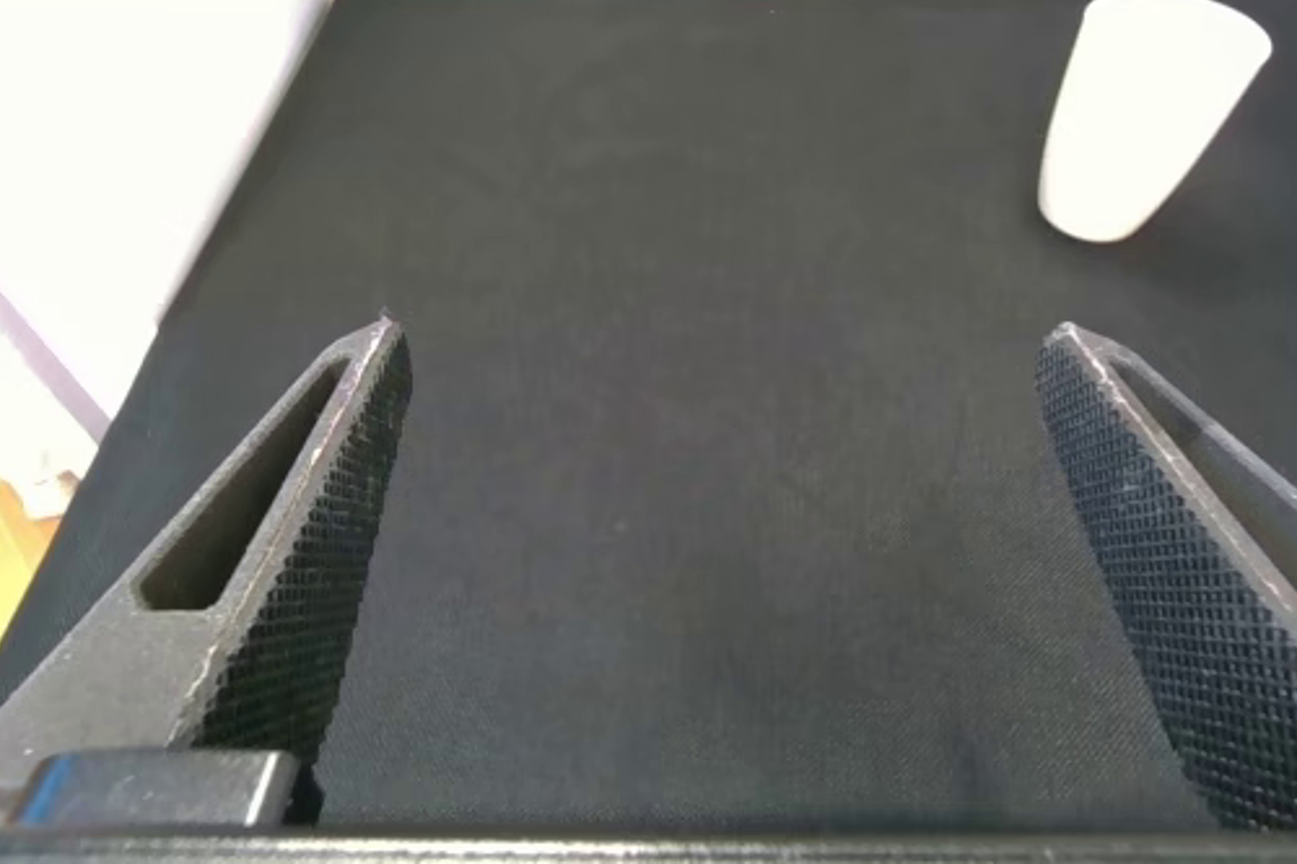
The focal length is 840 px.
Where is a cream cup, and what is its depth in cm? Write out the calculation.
Pixel: (1142, 110)
Edge pixels: (1068, 65), (1199, 154)
Apparent size = sqrt((1199 - 1068)^2 + (154 - 65)^2) = 158 px
Real size ≈ 7.3 cm
Distance from the camera = focal length * real size / apparent size = 840 * 7.3 / 158 = 38.8 cm
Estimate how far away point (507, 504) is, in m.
0.343
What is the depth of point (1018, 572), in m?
0.323
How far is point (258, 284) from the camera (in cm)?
42.4
